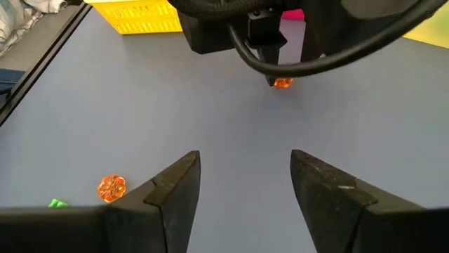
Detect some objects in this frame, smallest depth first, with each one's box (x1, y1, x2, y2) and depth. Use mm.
1. green plastic toy: [48, 199, 69, 208], 200 mm
2. yellow object: [85, 0, 182, 34], 272 mm

